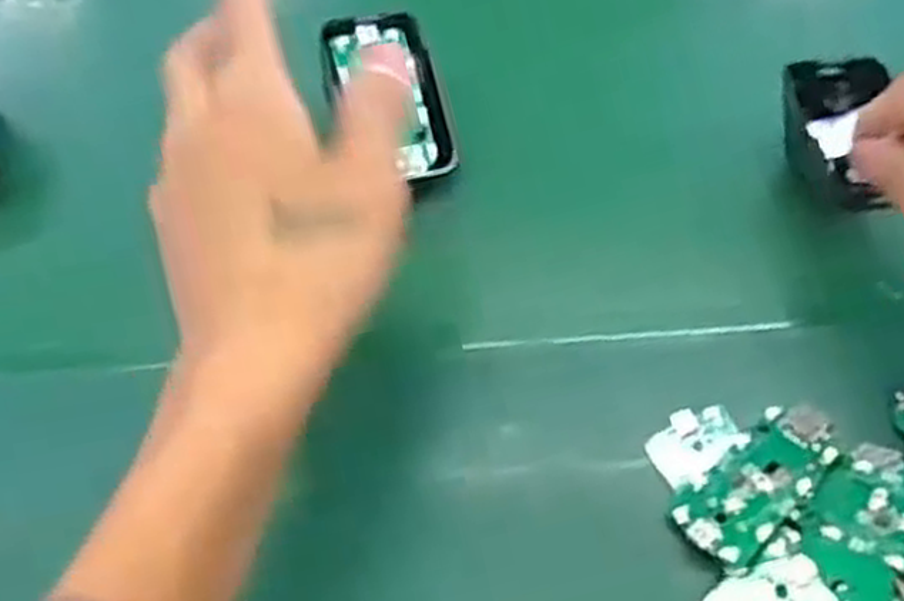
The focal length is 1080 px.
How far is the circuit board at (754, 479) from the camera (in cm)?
36.7
